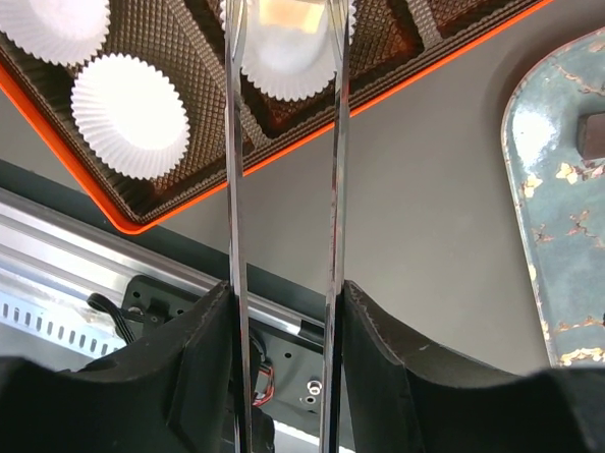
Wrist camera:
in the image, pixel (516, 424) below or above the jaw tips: Below.
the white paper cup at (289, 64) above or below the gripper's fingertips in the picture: Above.
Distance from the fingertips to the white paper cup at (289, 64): 0.149m.
